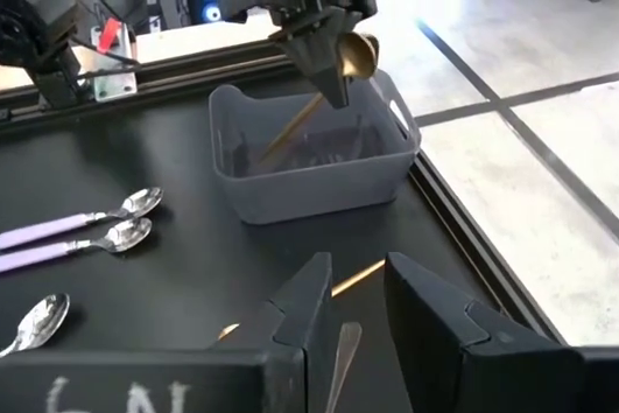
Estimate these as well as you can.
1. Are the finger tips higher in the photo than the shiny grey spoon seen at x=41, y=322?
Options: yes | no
yes
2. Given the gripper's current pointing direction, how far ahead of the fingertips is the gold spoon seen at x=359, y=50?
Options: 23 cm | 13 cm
23 cm
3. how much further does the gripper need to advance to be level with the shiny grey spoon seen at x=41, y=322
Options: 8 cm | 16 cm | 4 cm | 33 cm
16 cm
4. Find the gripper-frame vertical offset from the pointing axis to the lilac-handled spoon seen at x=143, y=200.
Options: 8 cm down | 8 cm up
8 cm down
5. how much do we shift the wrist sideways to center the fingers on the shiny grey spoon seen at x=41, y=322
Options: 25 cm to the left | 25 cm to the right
25 cm to the left
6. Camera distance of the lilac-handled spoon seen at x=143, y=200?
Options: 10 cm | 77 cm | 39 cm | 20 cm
39 cm
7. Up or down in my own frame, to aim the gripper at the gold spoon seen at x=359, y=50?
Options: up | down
up
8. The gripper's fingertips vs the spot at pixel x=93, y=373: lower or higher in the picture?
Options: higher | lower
higher
